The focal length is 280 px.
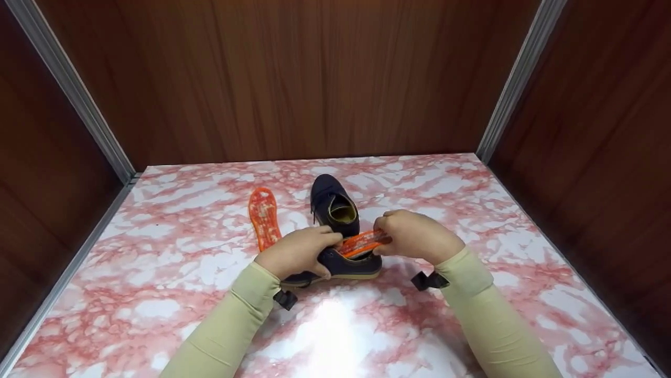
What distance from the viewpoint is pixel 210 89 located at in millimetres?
760

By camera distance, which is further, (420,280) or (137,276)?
(137,276)

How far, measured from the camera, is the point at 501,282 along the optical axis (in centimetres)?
59.4

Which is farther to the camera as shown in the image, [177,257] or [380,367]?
[177,257]

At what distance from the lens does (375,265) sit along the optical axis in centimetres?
57.4

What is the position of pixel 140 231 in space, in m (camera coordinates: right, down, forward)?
(-0.473, 0.100, 0.689)

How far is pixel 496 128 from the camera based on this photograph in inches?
35.54

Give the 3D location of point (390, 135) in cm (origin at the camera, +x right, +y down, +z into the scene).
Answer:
(20.0, -18.4, 91.8)

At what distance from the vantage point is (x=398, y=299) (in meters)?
0.568

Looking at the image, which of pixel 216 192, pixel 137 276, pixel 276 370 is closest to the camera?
pixel 276 370

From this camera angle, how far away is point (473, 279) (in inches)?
16.25

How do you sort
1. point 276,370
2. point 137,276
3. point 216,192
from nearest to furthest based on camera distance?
point 276,370 < point 137,276 < point 216,192

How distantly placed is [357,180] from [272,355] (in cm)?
51.9

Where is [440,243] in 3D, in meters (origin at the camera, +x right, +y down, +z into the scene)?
(0.171, 0.081, 0.430)

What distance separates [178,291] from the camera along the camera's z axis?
57.4cm

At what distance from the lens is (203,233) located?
2.260 ft

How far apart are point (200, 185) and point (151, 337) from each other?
42.7 centimetres

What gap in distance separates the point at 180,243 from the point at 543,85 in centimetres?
101.8

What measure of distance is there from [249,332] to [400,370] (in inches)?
10.42

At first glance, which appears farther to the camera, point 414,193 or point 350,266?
point 414,193

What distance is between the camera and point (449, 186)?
829 millimetres

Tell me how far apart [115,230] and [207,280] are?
0.301 meters

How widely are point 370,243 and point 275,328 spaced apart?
9.55 inches
